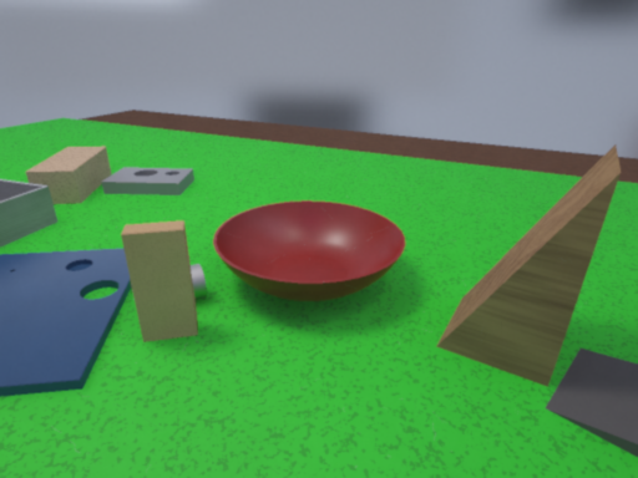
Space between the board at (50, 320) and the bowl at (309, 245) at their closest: 9.3 cm
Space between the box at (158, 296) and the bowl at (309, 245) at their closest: 3.3 cm
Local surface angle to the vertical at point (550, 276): 0°
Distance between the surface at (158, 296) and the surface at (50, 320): 10.6 cm
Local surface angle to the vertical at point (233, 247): 38°
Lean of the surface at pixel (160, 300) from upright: 0°
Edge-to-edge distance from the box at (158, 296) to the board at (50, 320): 2.9 cm
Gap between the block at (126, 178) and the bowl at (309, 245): 22.7 cm
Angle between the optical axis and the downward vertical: 64°
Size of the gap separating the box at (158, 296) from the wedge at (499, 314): 19.8 cm
